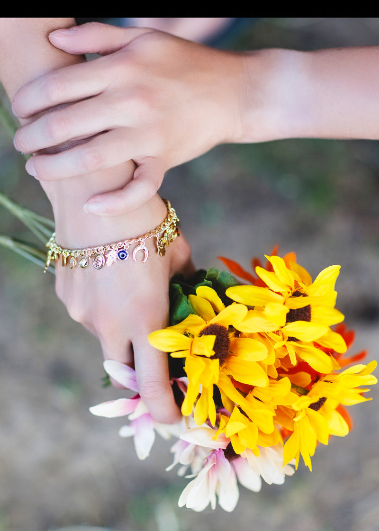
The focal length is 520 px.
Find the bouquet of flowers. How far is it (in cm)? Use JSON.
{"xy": [249, 377], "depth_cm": 35.9}
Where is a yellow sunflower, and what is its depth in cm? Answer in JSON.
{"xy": [211, 351], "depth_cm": 33.8}
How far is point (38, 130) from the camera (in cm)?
39.7
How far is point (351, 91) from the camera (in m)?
0.450
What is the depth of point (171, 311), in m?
0.430
